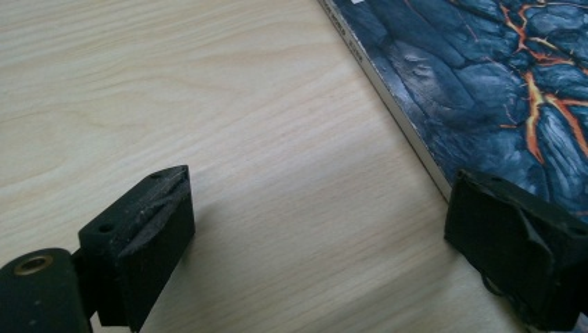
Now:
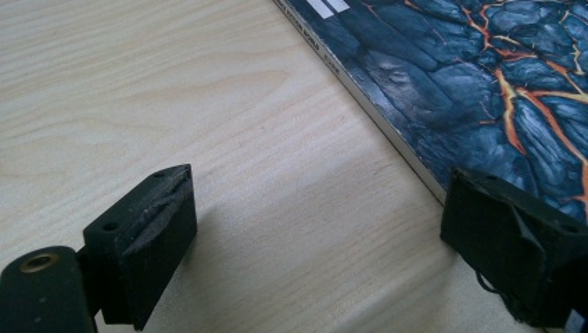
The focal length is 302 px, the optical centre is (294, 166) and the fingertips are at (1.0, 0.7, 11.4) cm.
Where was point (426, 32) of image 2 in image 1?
[458, 27]
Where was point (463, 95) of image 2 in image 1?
[487, 95]
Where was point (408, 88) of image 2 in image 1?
[430, 82]
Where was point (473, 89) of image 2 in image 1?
[499, 91]
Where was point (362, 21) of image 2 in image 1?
[393, 9]
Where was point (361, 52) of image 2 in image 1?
[387, 41]
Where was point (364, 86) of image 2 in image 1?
[385, 77]
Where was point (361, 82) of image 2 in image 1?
[383, 72]
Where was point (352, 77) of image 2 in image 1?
[375, 66]
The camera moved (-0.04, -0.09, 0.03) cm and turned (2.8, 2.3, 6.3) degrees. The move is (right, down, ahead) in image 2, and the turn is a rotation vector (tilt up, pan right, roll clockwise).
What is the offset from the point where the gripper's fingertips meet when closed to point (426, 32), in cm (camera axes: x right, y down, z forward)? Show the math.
Match in image 1: (458, 27)
Lens distortion: small
Without the rotation = (458, 27) rotated by (-2.8, -2.3, -6.3) degrees = (425, 31)
Parallax in x = 425 - 426 = -1 px, too small to triangulate
Depth by eye ≈ 13.6 cm
Right of the camera = (x - centre x) × depth / focal length = (426 - 294) × 13.6 / 302 = 5.9 cm
Down from the camera = (y - centre y) × depth / focal length = (32 - 166) × 13.6 / 302 = -6.0 cm
Offset = (right, down, depth) - fingertips = (5.9, -6.0, 13.6) - (1.0, 0.7, 11.4) = (4.9, -6.7, 2.2) cm
Would the fingertips close on that exact spot? no
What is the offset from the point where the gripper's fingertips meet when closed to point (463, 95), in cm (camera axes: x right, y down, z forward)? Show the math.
Match in image 1: (487, 95)
Lens distortion: small
Without the rotation = (487, 95) rotated by (-2.8, -2.3, -6.3) degrees = (461, 93)
Parallax in x = 461 - 463 = -2 px, too small to triangulate
Depth by eye ≈ 12.0 cm
Right of the camera = (x - centre x) × depth / focal length = (463 - 294) × 12.0 / 302 = 6.7 cm
Down from the camera = (y - centre y) × depth / focal length = (95 - 166) × 12.0 / 302 = -2.8 cm
Offset = (right, down, depth) - fingertips = (6.7, -2.8, 12.0) - (1.0, 0.7, 11.4) = (5.7, -3.5, 0.6) cm
Would the fingertips close on that exact spot? no
